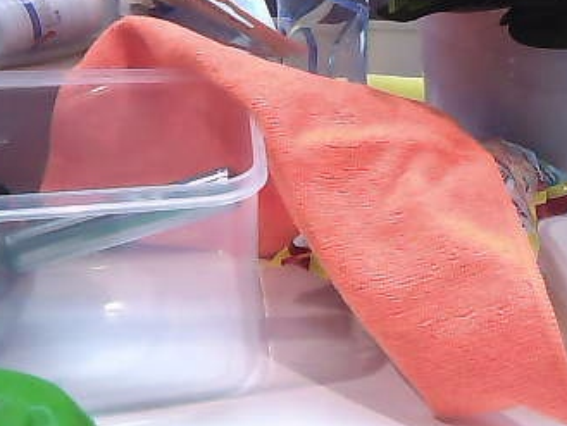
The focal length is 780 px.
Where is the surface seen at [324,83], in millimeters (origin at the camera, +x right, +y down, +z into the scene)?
(19, -61, 371)

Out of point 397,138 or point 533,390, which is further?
point 397,138

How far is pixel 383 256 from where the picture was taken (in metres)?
0.32

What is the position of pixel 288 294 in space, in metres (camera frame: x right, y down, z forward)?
(0.003, 0.042, 0.409)

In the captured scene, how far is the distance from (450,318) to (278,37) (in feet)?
0.71

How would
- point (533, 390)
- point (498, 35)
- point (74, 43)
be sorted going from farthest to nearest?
point (74, 43) > point (498, 35) > point (533, 390)

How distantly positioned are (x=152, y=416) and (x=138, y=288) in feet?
0.20

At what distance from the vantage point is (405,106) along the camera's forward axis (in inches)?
14.72

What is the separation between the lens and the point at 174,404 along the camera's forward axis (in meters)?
0.34

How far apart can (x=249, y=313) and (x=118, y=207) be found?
74 millimetres

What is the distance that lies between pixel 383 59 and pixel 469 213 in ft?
1.04

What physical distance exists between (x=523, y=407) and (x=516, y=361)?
0.05 meters

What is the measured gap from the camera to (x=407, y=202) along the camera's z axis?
0.33m

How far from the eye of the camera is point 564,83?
1.360 ft

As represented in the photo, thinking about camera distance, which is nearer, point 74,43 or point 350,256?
point 350,256

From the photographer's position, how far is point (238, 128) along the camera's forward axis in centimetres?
38.8

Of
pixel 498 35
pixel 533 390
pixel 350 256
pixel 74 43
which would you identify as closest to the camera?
pixel 533 390

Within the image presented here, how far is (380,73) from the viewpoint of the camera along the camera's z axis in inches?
24.11

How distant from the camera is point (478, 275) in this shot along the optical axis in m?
0.30

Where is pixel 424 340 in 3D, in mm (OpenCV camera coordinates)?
(56, 51, 306)

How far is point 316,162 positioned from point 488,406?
0.12 meters

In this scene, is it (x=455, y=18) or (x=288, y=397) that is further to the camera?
(x=455, y=18)

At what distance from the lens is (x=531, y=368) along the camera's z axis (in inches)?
11.29
